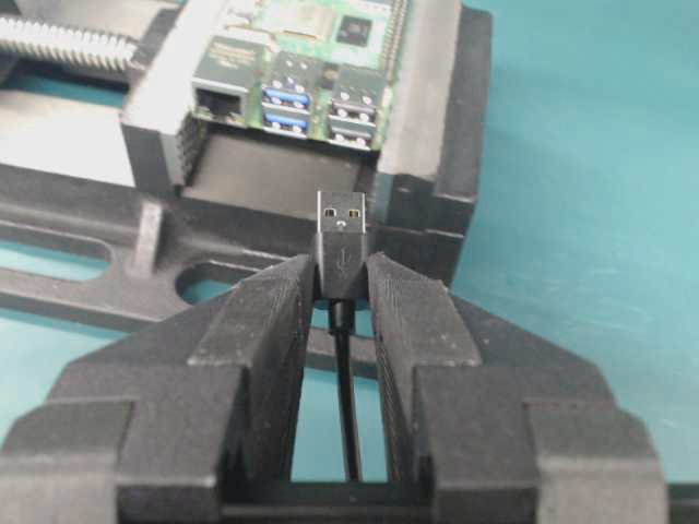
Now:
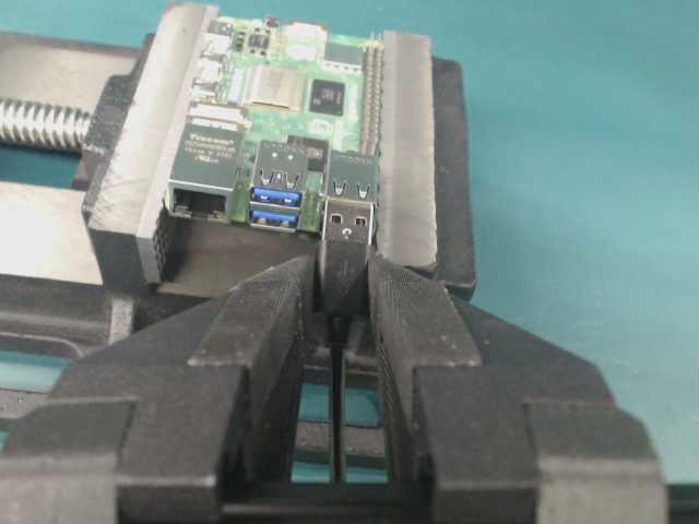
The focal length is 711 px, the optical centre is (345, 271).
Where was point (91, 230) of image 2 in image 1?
[123, 128]
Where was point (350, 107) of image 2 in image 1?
[374, 40]
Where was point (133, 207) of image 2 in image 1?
[161, 108]
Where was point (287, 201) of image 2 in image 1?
[297, 104]
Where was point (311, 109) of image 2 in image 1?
[337, 40]
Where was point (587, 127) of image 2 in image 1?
[630, 95]
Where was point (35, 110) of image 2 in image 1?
[90, 34]
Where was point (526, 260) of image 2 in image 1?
[550, 209]
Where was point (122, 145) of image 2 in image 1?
[159, 58]
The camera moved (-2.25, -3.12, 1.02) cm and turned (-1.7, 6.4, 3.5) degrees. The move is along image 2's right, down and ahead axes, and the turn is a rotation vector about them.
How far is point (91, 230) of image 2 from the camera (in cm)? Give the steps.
Match in image 1: (123, 128)
Lens distortion: small
Without the rotation = (123, 128) rotated by (1.7, -6.4, -3.5) degrees = (21, 116)
Disparity in y = 116 - 230 = -114 px
Pixels from centre = 116 - 271 = -155 px
Depth = (focal length × move down - pixels from centre × move ahead) / disparity = (711 × (-3.12) - (-155) × 1.02) / (-114) = (-2218.32 - (-158.1)) / (-114) = -2060.22 / (-114) = 18.1 cm
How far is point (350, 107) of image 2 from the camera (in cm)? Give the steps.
Match in image 1: (374, 40)
Lens distortion: small
Without the rotation = (374, 40) rotated by (1.7, -6.4, -3.5) degrees = (279, 17)
Disparity in y = 17 - 107 = -90 px
Pixels from centre = 17 - 271 = -254 px
Depth = (focal length × move down - pixels from centre × move ahead) / disparity = (711 × (-3.12) - (-254) × 1.02) / (-90) = (-2218.32 - (-259.08)) / (-90) = -1959.24 / (-90) = 21.8 cm
